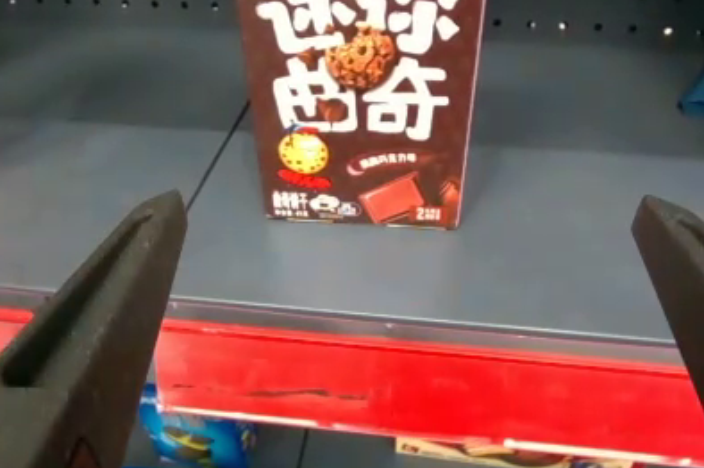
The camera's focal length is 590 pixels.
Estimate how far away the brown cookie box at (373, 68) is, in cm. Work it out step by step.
True size: about 9.6 cm
Edge pixels: (247, 68), (476, 68)
Apparent size = 476 - 247 = 229 px
Distance = focal length * true size / apparent size = 590 * 9.6 / 229 = 24.7 cm
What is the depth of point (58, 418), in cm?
6.9
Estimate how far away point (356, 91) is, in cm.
24.5
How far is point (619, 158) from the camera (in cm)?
32.8
